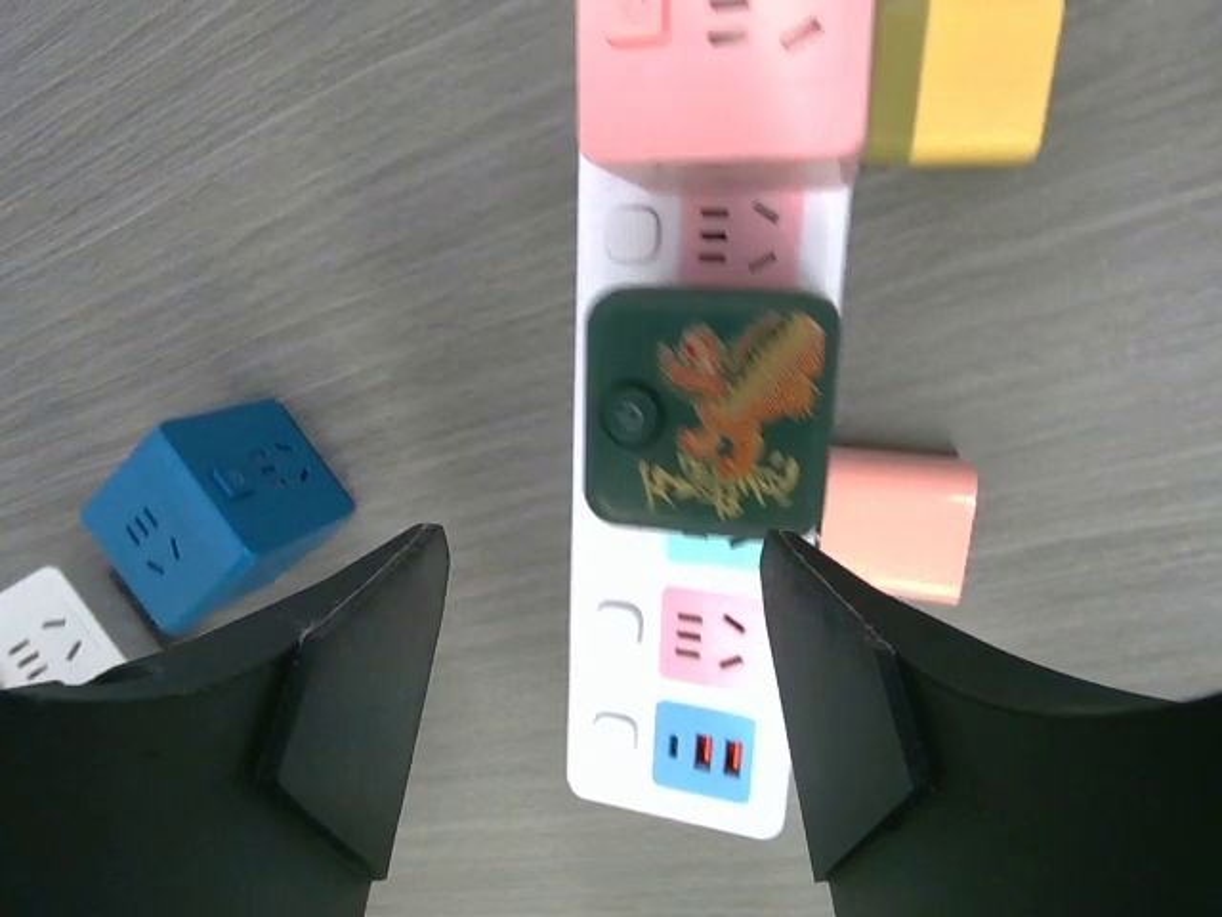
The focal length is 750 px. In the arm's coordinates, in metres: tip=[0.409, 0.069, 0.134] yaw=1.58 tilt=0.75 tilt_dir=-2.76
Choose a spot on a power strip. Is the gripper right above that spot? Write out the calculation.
Power strip: pixel (52, 640)
Where the gripper would land: (639, 514)
Gap right in the picture: about -0.258 m
Gap up in the picture: about -0.086 m
Picture right, in the arm's axes = (cos(yaw), sin(yaw)) = (cos(1.58), sin(1.58)) = (-0.009, 1.000)
Picture up, in the arm's axes = (-sin(yaw), cos(yaw)) = (-1.000, -0.009)
Move = gap right * picture right + gap up * picture up = -0.258 * (-0.009, 1.000) + (-0.086) * (-1.000, -0.009) = (0.088, -0.257) m
New position = tip + move = (0.409, 0.069) + (0.088, -0.257) = (0.497, -0.188) m
Distance to move = sqrt(0.088^2 + (-0.257)^2) = 0.272 m
Lined up (within 0.02 m)? 0.272 >= 0.02, so no
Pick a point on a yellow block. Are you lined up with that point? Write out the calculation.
Yellow block: pixel (961, 90)
Where the gripper would land: (639, 514)
Gap right in the picture: about 0.067 m
Gap up in the picture: about 0.102 m
Picture right, in the arm's axes = (cos(yaw), sin(yaw)) = (cos(1.58), sin(1.58)) = (-0.009, 1.000)
Picture up, in the arm's axes = (-sin(yaw), cos(yaw)) = (-1.000, -0.009)
Move = gap right * picture right + gap up * picture up = 0.067 * (-0.009, 1.000) + 0.102 * (-1.000, -0.009) = (-0.103, 0.066) m
New position = tip + move = (0.409, 0.069) + (-0.103, 0.066) = (0.306, 0.135) m
Distance to move = sqrt((-0.103)^2 + 0.066^2) = 0.122 m
Lined up (within 0.02 m)? 0.122 >= 0.02, so no
